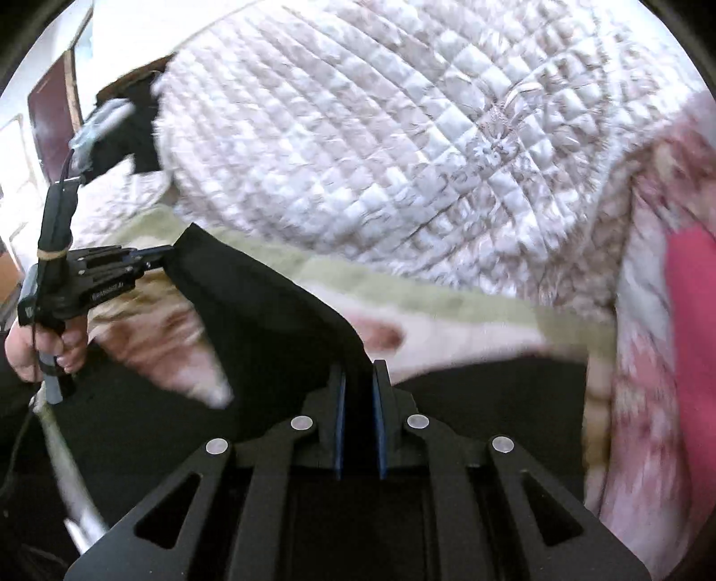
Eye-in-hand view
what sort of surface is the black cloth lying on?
it's on a soft surface covered in patterned fabric, like a bed.

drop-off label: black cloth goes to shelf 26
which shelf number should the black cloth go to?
shelf 26

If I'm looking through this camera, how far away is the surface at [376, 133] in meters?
0.302m

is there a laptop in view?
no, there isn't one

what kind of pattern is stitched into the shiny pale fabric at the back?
it has a criss-cross diamond quilted pattern.

